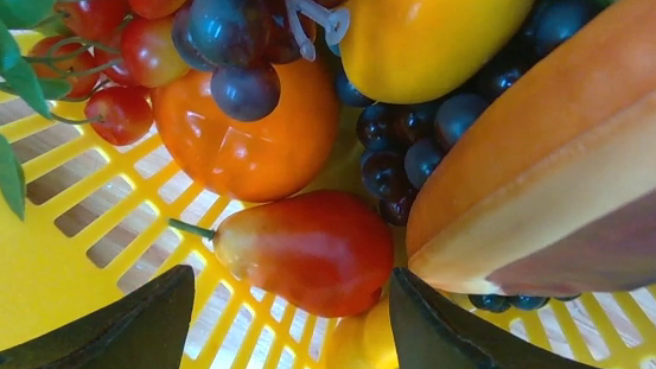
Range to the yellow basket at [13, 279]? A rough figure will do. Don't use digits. Fourteen centimetres.
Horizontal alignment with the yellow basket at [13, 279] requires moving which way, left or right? Left.
